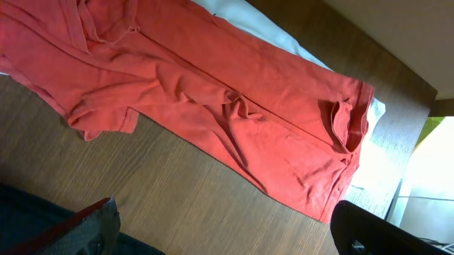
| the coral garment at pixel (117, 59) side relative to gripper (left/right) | Left |
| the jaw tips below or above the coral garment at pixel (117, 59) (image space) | Below |
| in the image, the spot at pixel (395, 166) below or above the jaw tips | Above |
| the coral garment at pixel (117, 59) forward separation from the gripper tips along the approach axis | 8 in |
